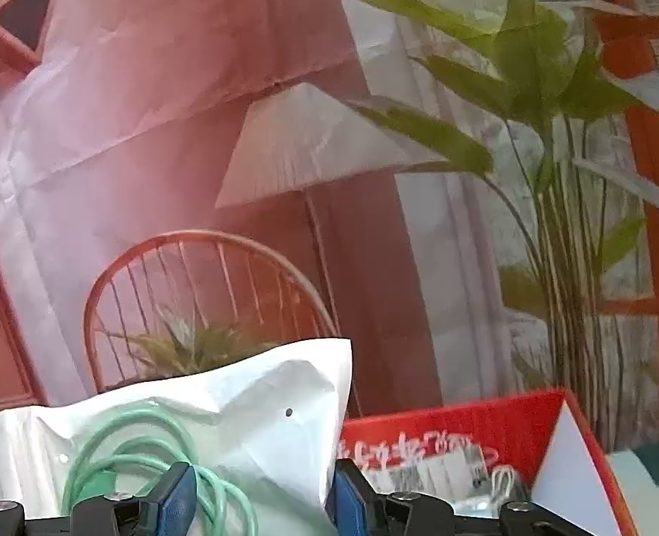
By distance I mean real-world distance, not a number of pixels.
how far away is the spot at pixel [3, 196] from the spot at pixel [601, 211] Approximately 0.910 m.
the depth at the spot at pixel [601, 211]? Approximately 0.545 m.
How much distance separates the camera from the spot at pixel [3, 196]? Approximately 0.788 m.
What depth would a depth sensor at the camera report for the spot at pixel [335, 187]? Approximately 0.630 m.
Tell me how far into the scene the spot at pixel [547, 129] sits, measured from the camera. Approximately 0.549 m.
depth of the spot at pixel [550, 336] Approximately 0.591 m.
Please report the distance between the lens and the spot at pixel [434, 344]. Approximately 0.636 m.
